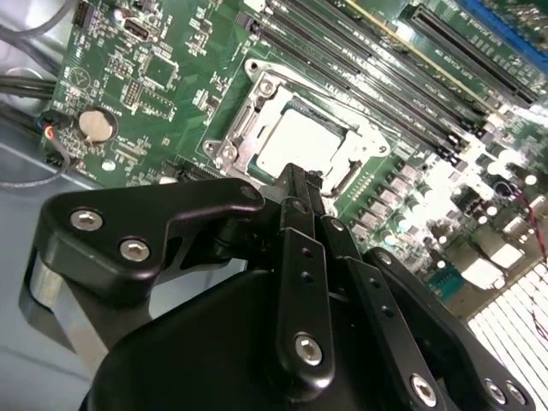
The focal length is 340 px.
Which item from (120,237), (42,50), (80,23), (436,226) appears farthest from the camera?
(436,226)

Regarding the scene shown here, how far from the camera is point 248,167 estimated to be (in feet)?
0.718

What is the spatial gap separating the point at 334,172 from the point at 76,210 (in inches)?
6.57

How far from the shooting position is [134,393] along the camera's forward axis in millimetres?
50

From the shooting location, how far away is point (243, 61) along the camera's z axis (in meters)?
0.192

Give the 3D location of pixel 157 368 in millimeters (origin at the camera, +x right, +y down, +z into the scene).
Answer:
(-19, 27, 55)

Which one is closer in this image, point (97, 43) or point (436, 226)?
point (97, 43)

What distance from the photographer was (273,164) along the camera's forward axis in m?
0.213

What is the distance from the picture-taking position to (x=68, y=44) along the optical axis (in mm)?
190

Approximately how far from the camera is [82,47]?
190mm

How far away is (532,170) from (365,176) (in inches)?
4.29

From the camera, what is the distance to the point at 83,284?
6.8 cm

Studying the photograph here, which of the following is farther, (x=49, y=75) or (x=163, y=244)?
(x=49, y=75)

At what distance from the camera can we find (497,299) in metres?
0.224

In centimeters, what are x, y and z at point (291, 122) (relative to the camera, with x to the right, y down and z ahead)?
(1.1, -4.8, 20.0)

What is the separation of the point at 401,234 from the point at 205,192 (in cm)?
18.4

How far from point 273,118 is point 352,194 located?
7.6 centimetres

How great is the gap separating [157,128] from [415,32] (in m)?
0.160

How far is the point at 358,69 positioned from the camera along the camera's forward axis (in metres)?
0.191

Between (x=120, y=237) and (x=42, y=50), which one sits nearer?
(x=120, y=237)

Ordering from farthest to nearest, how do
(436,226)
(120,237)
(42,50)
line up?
(436,226), (42,50), (120,237)

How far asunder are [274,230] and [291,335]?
4.9cm

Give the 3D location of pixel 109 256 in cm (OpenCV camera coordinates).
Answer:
(-3.2, 1.0, 6.6)
